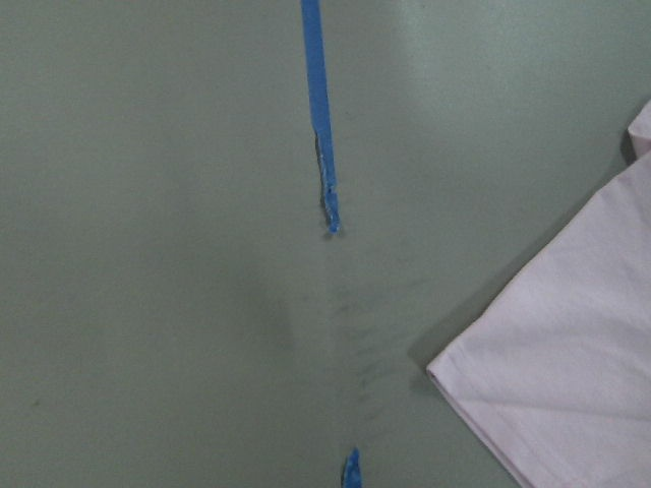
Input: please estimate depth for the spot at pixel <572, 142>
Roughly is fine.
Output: Maybe 0.27 m.
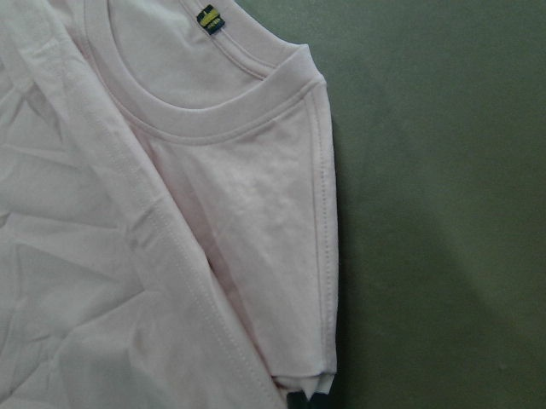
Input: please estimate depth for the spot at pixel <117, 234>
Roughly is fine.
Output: Maybe 0.23 m.
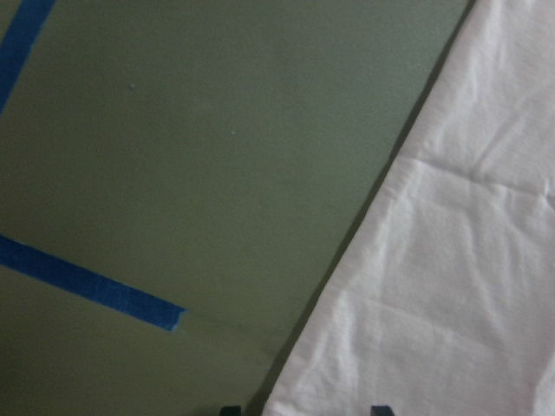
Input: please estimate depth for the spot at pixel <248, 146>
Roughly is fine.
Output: Maybe 0.16 m.
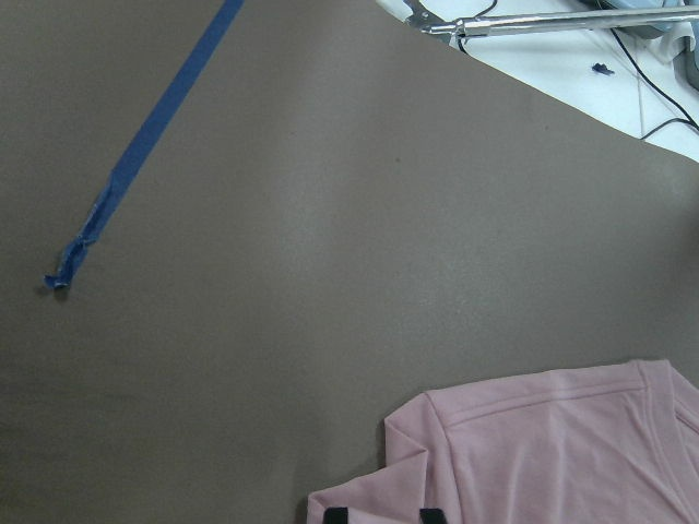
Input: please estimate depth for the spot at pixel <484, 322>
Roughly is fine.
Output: Maybe 0.26 m.
